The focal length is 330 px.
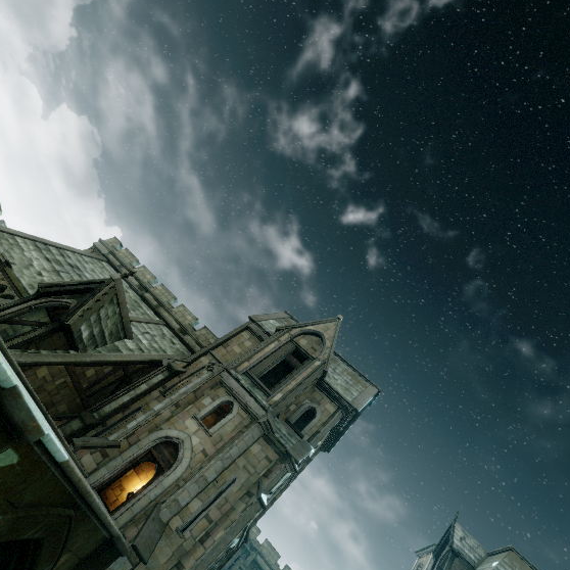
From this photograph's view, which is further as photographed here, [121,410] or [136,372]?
[136,372]

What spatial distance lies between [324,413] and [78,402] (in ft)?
45.7

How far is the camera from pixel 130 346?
19.5 m

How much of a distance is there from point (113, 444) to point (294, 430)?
9415 mm

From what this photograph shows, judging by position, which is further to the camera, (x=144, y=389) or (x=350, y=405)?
(x=350, y=405)

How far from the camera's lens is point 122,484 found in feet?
64.7

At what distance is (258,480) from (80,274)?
1905cm

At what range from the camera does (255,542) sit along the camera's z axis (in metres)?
32.9

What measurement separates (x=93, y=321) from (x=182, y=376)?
246 inches

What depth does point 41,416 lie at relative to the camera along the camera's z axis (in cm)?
534

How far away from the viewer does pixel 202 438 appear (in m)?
15.8

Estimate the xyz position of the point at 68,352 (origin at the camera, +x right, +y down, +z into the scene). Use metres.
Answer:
(-10.44, 3.36, 15.73)

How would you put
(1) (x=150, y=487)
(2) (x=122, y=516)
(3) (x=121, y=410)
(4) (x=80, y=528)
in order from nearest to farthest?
1. (4) (x=80, y=528)
2. (2) (x=122, y=516)
3. (1) (x=150, y=487)
4. (3) (x=121, y=410)

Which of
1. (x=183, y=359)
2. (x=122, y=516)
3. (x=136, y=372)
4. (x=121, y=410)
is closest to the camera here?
(x=122, y=516)

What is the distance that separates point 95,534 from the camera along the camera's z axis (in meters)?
9.53

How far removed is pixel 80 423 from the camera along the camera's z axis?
1619 cm

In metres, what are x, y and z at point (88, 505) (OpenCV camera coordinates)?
(-4.94, 5.57, 8.00)

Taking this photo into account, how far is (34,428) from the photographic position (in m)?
4.69

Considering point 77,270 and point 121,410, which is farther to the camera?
point 77,270

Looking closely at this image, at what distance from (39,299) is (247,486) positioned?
1340 centimetres

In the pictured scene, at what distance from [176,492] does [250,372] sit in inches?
287

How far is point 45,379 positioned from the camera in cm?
1490

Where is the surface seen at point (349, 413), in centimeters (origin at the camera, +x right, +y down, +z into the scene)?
(408, 811, 2011)
